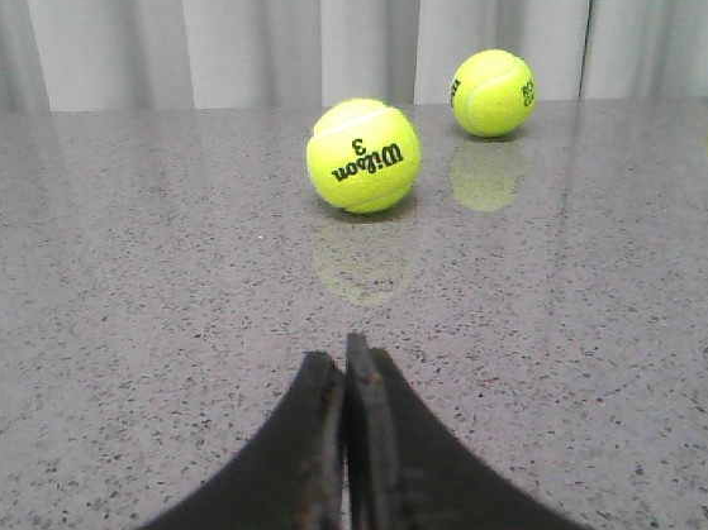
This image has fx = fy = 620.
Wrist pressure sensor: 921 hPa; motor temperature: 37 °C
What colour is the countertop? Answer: Speckled grey
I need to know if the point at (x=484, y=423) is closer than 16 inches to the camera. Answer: yes
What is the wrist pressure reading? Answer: 921 hPa
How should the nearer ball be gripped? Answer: Gently around its sides, so it doesn't roll
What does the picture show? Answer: Two yellow-green tennis balls sit on a shiny speckled grey surface in front of a pale panelled backdrop, with a dark gripper at the bottom edge.
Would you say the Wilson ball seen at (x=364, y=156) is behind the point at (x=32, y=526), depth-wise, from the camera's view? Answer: yes
